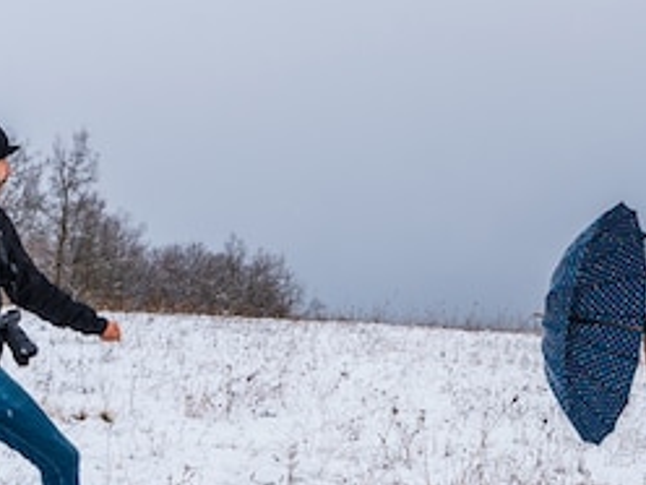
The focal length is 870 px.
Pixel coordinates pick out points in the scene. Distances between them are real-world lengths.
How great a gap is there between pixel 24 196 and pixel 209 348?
38.5 metres

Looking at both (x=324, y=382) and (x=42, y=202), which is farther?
(x=42, y=202)

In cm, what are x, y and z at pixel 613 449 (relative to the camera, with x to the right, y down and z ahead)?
(381, 273, 1080)

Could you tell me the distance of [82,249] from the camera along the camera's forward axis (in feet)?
182

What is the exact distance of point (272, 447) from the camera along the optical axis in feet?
31.4

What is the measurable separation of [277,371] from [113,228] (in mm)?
54038

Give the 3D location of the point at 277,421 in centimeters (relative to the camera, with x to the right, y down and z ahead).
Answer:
(-53, 221, 1079)

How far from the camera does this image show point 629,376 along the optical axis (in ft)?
21.8

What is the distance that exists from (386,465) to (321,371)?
15.9ft

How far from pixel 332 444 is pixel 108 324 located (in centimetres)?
478

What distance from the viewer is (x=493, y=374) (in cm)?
1498

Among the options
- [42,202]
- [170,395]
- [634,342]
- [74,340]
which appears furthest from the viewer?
[42,202]

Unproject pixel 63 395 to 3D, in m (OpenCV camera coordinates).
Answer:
(-3.12, 1.93, 11.42)

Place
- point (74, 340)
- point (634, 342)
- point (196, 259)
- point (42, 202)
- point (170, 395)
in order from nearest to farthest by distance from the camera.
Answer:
point (634, 342), point (170, 395), point (74, 340), point (42, 202), point (196, 259)

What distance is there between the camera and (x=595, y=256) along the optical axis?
6.56 meters

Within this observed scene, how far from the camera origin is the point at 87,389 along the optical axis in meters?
11.7

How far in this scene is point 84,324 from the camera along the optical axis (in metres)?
5.56

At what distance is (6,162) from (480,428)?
7447 mm

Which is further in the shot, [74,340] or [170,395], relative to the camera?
[74,340]

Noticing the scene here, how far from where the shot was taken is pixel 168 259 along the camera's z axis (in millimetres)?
76501

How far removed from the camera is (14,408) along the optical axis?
5.18 m

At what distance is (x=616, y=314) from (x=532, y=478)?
297cm

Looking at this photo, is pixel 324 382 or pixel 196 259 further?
pixel 196 259
